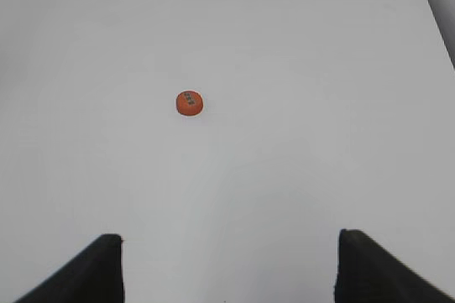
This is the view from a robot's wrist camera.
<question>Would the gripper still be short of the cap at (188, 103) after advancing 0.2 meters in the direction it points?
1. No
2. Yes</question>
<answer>2. Yes</answer>
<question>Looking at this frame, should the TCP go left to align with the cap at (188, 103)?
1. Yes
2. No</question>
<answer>1. Yes</answer>
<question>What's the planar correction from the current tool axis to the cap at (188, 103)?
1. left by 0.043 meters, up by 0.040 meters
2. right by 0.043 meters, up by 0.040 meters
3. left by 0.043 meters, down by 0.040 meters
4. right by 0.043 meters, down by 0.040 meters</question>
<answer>3. left by 0.043 meters, down by 0.040 meters</answer>
